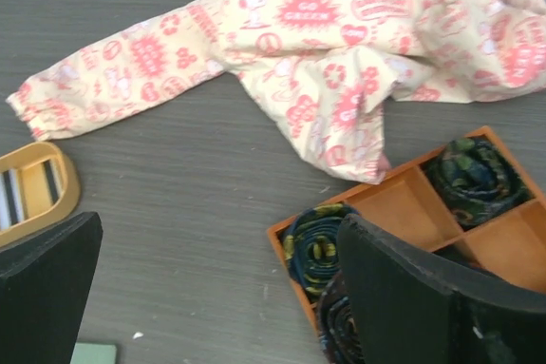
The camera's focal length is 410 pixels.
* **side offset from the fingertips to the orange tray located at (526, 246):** Right: 0.314 m.
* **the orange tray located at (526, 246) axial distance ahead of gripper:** 0.127 m.
